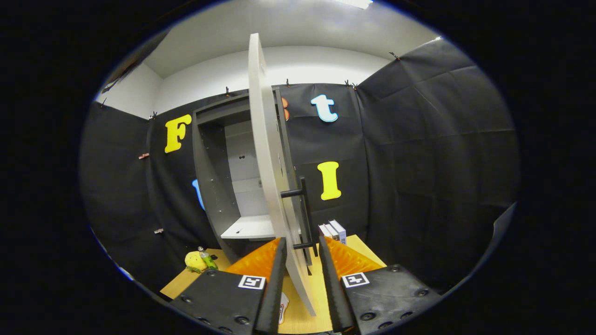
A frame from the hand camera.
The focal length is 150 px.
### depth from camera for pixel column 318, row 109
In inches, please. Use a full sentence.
From the lens, pixel column 318, row 109 is about 38.4 in away.

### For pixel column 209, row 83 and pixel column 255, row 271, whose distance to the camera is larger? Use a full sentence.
Measured from the camera, the farther of pixel column 209, row 83 and pixel column 255, row 271 is pixel column 209, row 83.

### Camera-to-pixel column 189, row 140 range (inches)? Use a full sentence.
From the lens, pixel column 189, row 140 is about 31.5 in away.

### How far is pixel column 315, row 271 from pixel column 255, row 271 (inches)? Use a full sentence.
Measured point to point, pixel column 315, row 271 and pixel column 255, row 271 are 27.0 in apart.

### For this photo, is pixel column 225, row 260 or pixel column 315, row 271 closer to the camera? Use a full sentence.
Of pixel column 225, row 260 and pixel column 315, row 271, nearest the camera position is pixel column 315, row 271.

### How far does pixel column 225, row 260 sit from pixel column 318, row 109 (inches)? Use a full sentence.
From pixel column 318, row 109 to pixel column 225, row 260 it is 50.2 in.

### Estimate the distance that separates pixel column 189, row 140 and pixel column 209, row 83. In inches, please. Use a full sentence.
In the real scene, pixel column 189, row 140 and pixel column 209, row 83 are separated by 22.4 in, point to point.

